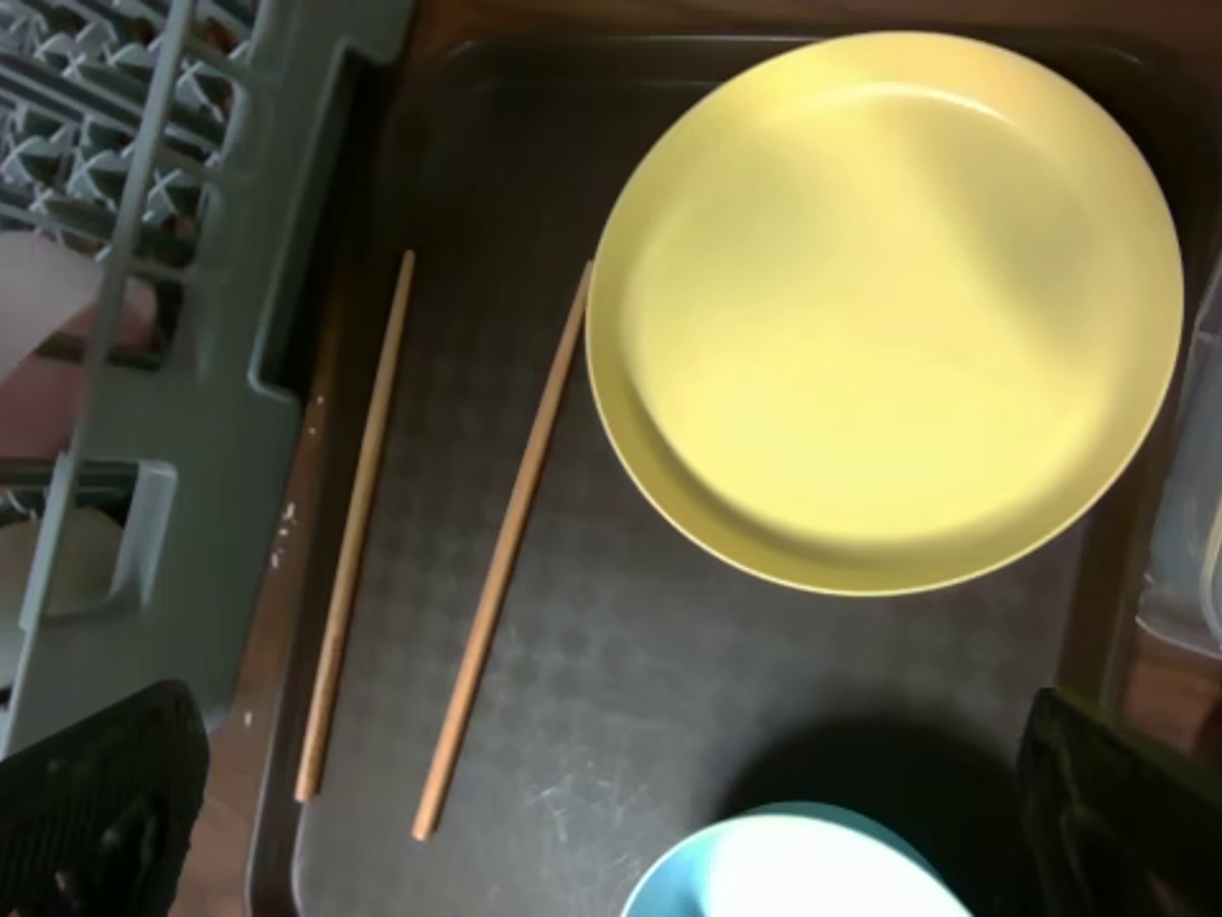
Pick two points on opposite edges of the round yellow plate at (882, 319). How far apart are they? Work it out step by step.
Actual size ≈ 18.9 cm
Edge pixels: (589, 313), (1179, 313)
Apparent size = 1179 - 589 = 590 px
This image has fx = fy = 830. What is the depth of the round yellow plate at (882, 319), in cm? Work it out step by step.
Distance = focal length · actual size / apparent size = 830 · 18.9 / 590 = 26.6 cm
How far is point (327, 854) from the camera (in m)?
0.352
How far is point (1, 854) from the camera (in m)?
0.068
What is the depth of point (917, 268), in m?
0.280
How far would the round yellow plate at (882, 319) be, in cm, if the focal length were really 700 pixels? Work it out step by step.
Distance = focal length · actual size / apparent size = 700 · 18.9 / 590 = 22.4 cm
